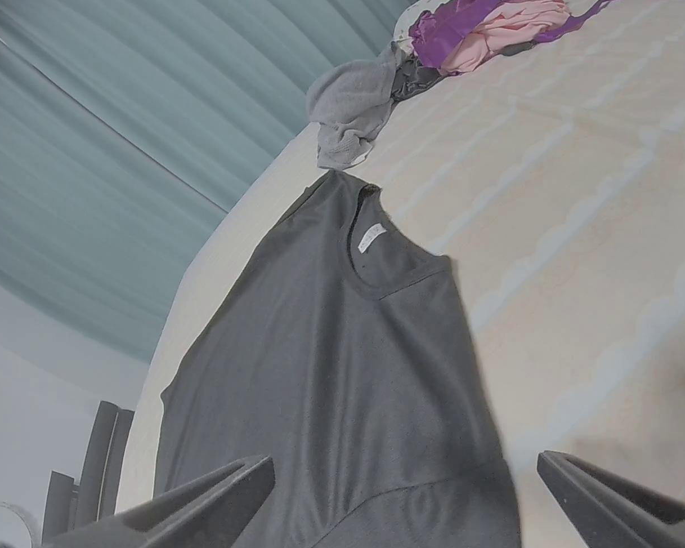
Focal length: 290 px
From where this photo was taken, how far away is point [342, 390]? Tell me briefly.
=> Roughly 20.2cm.
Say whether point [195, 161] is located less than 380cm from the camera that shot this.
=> yes
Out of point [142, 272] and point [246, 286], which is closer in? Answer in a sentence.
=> It's point [246, 286].
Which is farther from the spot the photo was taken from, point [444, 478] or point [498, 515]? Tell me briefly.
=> Point [444, 478].
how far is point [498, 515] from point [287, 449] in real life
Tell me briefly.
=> About 16.9cm.
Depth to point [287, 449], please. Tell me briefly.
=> Close to 20.9cm.
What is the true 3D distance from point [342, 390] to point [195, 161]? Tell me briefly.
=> Approximately 174.4cm.
